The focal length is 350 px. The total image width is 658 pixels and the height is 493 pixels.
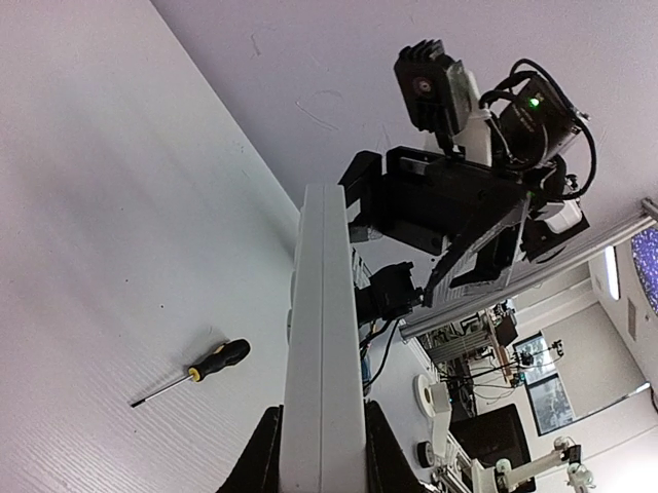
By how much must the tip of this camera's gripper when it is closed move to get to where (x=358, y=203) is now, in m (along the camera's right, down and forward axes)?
(0.027, -0.078, 0.143)

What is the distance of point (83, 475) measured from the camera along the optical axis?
0.177 metres

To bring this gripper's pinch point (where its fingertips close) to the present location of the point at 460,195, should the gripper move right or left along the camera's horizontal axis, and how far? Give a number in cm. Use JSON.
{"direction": "right", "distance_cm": 8.8}

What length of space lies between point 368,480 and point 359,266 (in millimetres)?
736

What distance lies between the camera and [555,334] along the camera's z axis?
4700mm

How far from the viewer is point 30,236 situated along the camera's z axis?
8.86 inches

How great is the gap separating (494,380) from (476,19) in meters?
3.426

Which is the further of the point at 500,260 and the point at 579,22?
the point at 579,22

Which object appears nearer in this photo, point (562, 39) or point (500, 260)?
point (500, 260)

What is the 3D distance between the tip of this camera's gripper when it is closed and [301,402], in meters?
0.022

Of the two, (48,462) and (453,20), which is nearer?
(48,462)

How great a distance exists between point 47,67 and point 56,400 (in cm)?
35.4

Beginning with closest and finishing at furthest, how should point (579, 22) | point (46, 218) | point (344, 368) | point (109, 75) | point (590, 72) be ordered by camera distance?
point (344, 368) < point (46, 218) < point (109, 75) < point (579, 22) < point (590, 72)

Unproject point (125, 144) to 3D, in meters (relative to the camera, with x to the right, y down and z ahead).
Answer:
(-0.232, -0.116, 0.367)

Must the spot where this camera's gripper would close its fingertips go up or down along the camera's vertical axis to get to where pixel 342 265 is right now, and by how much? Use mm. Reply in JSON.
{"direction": "up", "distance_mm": 44}

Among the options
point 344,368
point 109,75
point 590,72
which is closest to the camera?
point 344,368

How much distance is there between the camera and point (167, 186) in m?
0.405

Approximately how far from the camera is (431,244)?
0.235 metres

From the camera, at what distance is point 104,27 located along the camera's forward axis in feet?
1.292

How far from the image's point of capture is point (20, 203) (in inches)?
8.82

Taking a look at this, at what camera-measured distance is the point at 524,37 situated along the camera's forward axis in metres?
0.499

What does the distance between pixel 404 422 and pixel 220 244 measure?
20.80 inches

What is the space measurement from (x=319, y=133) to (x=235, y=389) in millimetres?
492

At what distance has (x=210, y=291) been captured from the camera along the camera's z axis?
0.396 meters

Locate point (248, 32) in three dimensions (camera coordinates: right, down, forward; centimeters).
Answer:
(-13.4, -39.5, 57.7)

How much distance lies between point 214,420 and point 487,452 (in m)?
1.687

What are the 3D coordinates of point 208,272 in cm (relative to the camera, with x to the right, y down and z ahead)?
(-13.3, 3.9, 40.7)
